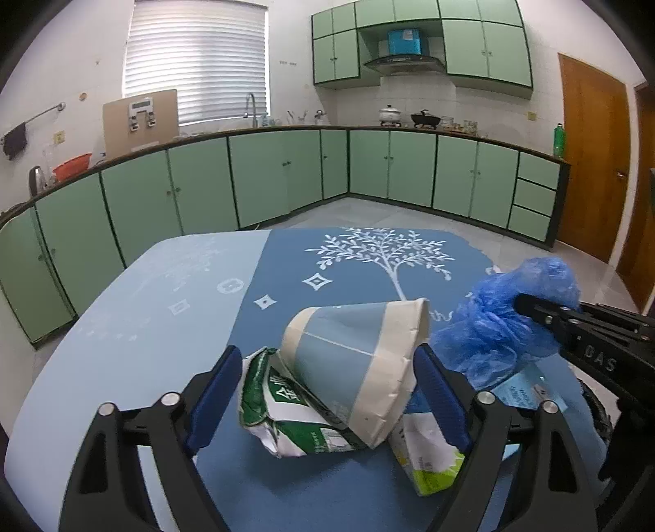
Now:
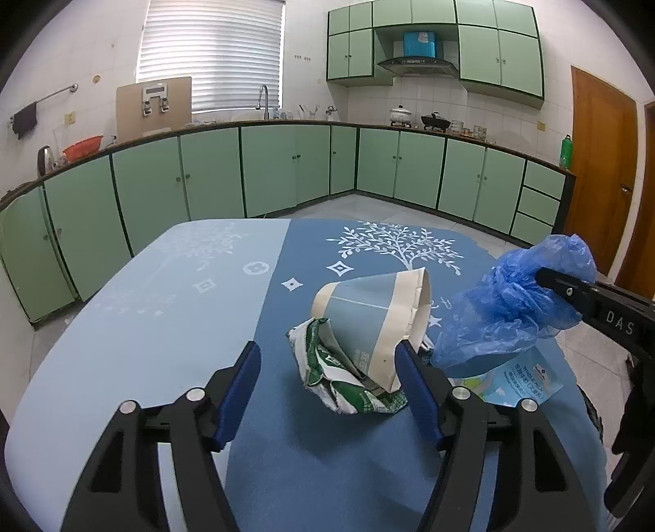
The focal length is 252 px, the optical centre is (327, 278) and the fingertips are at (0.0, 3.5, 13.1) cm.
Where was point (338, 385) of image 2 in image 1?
[283, 425]
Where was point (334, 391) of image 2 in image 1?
[277, 431]
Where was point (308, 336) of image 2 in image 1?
[251, 370]
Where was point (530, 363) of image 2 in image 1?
[528, 383]
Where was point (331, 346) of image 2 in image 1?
[287, 378]
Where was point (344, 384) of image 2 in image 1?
[291, 423]
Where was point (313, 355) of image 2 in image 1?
[257, 391]
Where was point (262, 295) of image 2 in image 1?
[234, 314]
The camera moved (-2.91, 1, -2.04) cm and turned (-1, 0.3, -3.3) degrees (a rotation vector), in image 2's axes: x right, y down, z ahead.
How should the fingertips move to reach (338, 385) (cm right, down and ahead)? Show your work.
Match in image 1: (283, 425)
Lens distortion: too large to triangulate
Depth ≈ 11.8 cm
Right of the camera ≈ 0.5 cm
Down from the camera ≈ 5.4 cm
Offset = (right, down, depth) − fingertips = (0.5, 5.4, 11.8) − (0.0, 3.5, 13.1) = (0.5, 1.9, -1.3) cm
Between the fingers? maybe
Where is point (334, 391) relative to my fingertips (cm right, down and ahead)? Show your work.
Match in image 1: (277, 431)
Lens distortion: too large to triangulate
Depth ≈ 11.5 cm
Right of the camera ≈ 0.3 cm
Down from the camera ≈ 5.5 cm
Offset = (right, down, depth) − fingertips = (0.3, 5.5, 11.5) − (0.0, 3.5, 13.1) = (0.3, 2.0, -1.6) cm
Between the fingers? maybe
